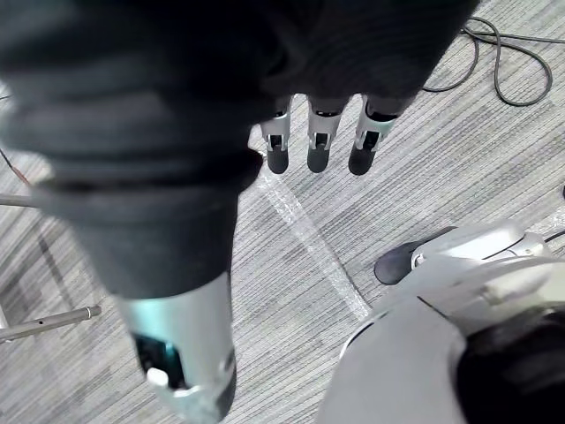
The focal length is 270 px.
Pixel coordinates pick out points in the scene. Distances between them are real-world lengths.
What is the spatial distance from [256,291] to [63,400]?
0.786 meters

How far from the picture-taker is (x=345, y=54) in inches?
2.58

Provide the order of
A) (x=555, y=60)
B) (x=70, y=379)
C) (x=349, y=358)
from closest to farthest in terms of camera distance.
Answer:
(x=349, y=358) → (x=555, y=60) → (x=70, y=379)

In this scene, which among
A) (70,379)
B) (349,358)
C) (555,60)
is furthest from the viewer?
(70,379)

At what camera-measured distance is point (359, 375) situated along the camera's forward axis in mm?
111

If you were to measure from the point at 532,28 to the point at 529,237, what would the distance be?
1.737 feet

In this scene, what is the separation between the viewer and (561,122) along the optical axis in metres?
0.488

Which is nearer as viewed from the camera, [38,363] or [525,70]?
[525,70]

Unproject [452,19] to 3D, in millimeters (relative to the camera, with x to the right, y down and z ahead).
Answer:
(42, -48, 62)

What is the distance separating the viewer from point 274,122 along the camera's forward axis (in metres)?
0.143

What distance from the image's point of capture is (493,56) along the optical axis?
0.522 metres

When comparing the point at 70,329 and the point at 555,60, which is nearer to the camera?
the point at 555,60

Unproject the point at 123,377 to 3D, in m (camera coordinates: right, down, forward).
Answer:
(-0.455, 0.464, 0.796)

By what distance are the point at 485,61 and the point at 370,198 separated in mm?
346

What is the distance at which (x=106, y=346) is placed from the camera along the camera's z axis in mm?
816

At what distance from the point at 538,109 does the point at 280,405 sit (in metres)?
0.826

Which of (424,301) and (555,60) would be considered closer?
(424,301)

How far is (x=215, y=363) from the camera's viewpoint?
7.3 cm

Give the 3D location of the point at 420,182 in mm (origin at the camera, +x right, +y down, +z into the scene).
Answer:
(301, -83, 557)

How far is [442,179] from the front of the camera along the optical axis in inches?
21.45

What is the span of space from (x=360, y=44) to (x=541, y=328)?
10.8 centimetres

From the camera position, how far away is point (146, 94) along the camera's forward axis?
0.044 m

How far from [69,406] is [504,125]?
55.10 inches
